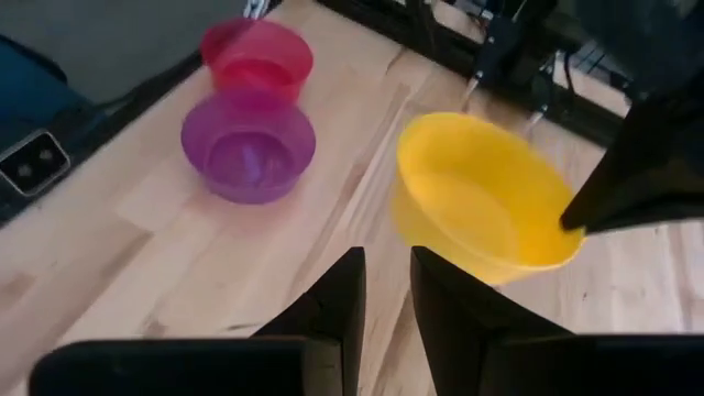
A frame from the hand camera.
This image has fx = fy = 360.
Hey, is the hand aimed at the yellow bowl near (482,197) to within about 4 centimeters?
No.
In 3D, how far are the fingertips from the purple bowl near (248,136)?
31.5 centimeters.
How far ahead of the fingertips, along the gripper's axis, is the yellow bowl near (482,197)?
14.0 centimeters.
